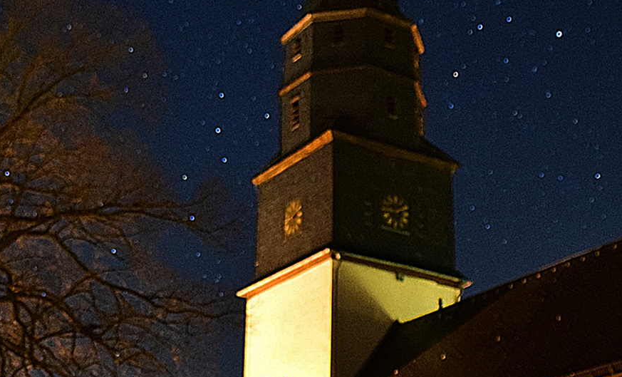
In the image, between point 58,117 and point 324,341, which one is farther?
point 324,341

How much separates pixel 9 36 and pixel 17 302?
15.9ft

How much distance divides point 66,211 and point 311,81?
599 inches

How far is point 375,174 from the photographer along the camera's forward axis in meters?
34.5

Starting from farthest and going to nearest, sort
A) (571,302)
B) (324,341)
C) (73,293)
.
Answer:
(324,341) → (571,302) → (73,293)

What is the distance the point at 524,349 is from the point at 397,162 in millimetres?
9235

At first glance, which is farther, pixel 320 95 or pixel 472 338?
pixel 320 95

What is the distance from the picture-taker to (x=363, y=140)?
113 ft

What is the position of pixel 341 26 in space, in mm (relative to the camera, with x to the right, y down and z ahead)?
(880, -4676, 36418)

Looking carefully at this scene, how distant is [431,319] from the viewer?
3329 cm

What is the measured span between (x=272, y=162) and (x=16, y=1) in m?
15.1

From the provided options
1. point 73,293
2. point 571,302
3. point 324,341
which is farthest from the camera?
point 324,341

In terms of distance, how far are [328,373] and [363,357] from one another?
1088mm

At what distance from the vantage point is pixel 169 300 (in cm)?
2208

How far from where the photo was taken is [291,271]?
34.8 meters

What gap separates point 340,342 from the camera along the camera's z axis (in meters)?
33.2

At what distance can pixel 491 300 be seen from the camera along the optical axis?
31.5 meters

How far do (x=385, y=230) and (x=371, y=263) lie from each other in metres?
1.07

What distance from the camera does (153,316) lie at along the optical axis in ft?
71.8

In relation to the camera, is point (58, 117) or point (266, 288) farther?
point (266, 288)

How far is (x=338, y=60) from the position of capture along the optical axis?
1414 inches

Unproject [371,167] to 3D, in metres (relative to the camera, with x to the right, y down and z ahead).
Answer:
(1.65, -0.56, 34.48)

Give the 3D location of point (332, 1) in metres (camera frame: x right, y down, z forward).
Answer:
(0.62, -5.50, 37.07)
